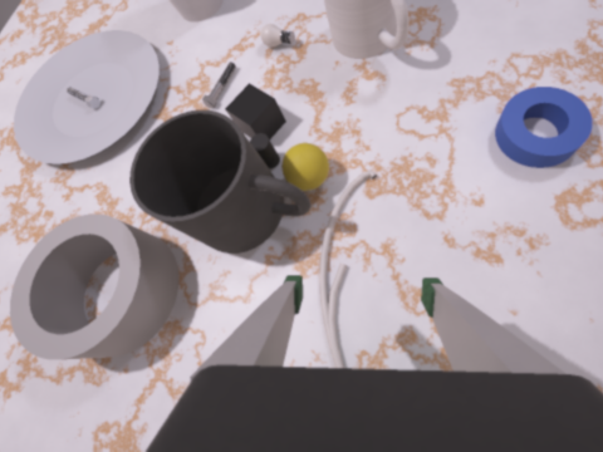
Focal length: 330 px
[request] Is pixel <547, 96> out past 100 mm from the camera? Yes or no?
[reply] yes
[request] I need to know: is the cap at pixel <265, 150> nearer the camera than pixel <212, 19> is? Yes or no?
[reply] yes
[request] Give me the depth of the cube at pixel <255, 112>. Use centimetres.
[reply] 29.8 cm
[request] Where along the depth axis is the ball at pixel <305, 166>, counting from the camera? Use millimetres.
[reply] 263 mm
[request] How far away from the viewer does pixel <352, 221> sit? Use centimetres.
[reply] 27.7 cm
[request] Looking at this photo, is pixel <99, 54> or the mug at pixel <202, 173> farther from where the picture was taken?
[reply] pixel <99, 54>
